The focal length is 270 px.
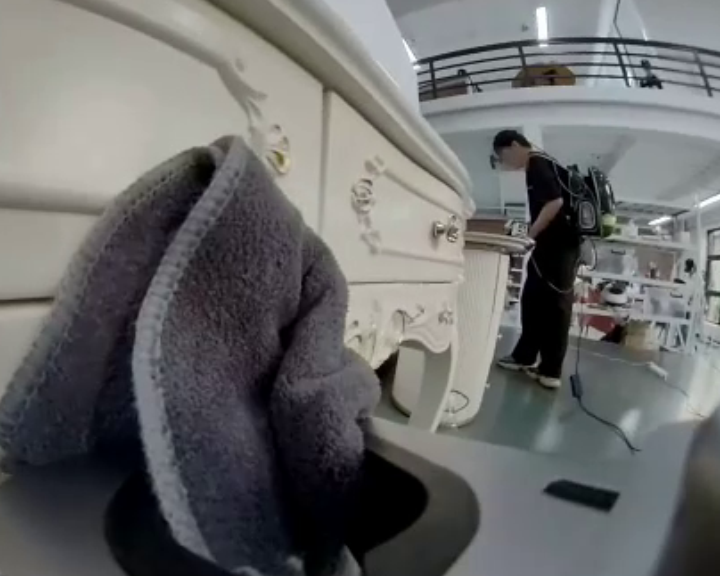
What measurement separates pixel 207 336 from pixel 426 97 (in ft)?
15.577

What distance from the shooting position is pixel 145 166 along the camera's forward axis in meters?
0.057

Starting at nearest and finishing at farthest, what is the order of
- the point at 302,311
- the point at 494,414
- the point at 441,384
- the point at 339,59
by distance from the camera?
the point at 302,311, the point at 339,59, the point at 441,384, the point at 494,414

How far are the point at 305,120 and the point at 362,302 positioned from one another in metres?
0.118

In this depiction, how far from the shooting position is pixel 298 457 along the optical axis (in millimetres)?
69

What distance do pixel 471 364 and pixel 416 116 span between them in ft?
3.347

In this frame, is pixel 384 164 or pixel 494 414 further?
pixel 494 414

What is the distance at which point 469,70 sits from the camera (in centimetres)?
340.1

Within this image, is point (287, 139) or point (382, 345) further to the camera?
point (382, 345)

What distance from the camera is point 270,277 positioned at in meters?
0.083

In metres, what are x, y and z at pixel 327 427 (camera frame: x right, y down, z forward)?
(-0.008, 0.041, 0.074)

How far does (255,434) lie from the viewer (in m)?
0.067

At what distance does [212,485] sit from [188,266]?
5.9 cm

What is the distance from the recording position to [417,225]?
267mm

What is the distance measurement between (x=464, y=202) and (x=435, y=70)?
4518mm

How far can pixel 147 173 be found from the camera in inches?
2.34

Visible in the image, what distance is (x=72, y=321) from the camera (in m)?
0.046

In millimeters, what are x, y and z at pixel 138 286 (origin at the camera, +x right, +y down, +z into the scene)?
(-63, 0, 61)

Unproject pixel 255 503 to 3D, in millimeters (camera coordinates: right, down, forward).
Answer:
(-25, 60, 58)

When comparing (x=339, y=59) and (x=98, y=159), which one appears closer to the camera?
(x=98, y=159)

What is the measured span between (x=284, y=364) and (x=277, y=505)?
0.043 meters

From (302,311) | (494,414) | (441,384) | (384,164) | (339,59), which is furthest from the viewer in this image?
(494,414)

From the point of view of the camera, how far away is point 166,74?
0.057 meters
